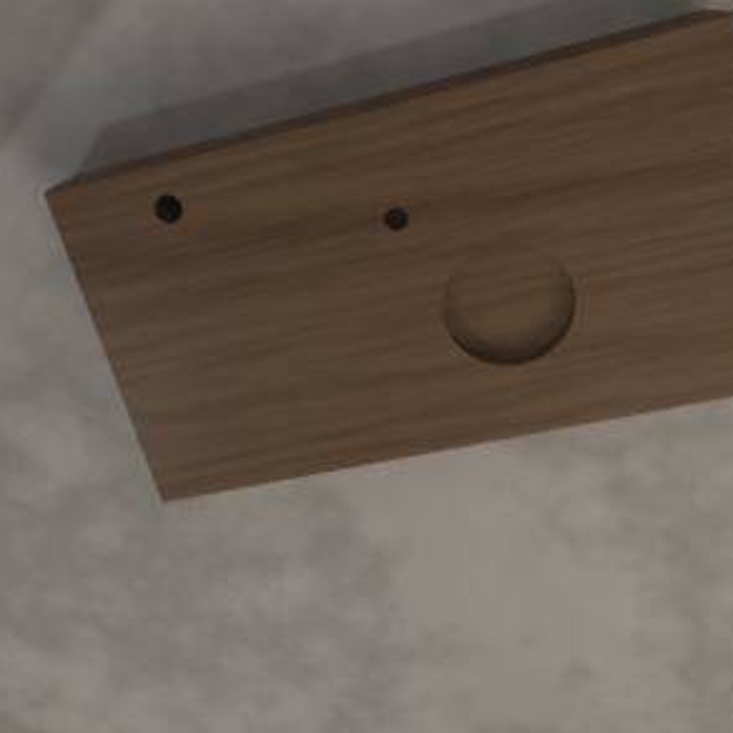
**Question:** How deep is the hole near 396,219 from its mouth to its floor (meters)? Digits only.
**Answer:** 0.004

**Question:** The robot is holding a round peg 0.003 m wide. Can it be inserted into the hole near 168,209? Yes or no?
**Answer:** Yes

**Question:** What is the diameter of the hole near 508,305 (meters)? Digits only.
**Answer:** 0.026

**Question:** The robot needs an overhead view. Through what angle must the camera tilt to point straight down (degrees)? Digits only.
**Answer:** 25

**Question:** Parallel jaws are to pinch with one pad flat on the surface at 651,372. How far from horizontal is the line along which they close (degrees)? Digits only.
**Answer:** 90

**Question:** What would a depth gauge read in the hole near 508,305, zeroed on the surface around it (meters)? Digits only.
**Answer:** 0.004

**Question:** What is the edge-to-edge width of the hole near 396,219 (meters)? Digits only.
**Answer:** 0.005

